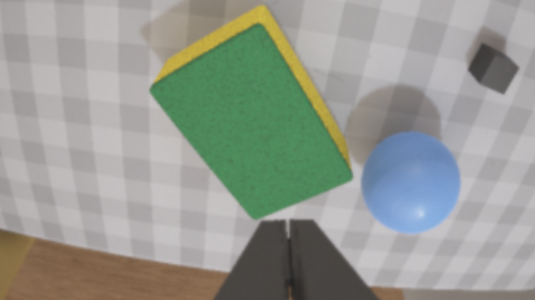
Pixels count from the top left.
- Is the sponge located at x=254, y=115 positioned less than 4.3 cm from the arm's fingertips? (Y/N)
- N
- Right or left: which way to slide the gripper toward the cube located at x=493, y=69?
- Right.
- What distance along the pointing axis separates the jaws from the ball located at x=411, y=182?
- 8.2 cm from the fingertips.
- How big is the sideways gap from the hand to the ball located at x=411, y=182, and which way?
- My estimate is 7.7 cm to the right.
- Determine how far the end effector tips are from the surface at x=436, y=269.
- I estimate 28.5 cm.
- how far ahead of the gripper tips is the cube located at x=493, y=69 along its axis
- Close to 11.4 cm.
